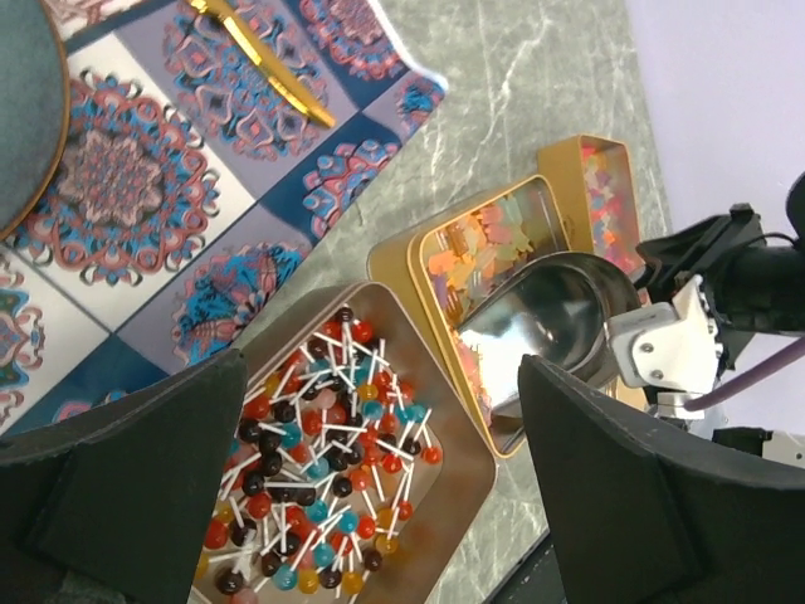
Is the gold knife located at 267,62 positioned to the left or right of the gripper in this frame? left
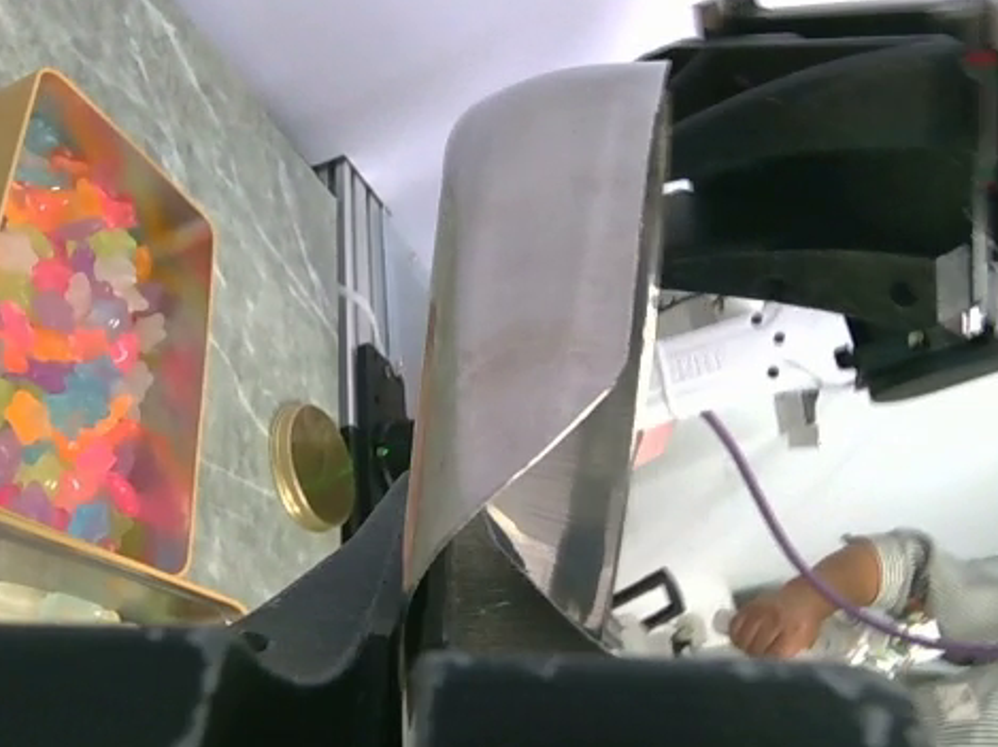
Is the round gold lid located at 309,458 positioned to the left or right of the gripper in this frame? left
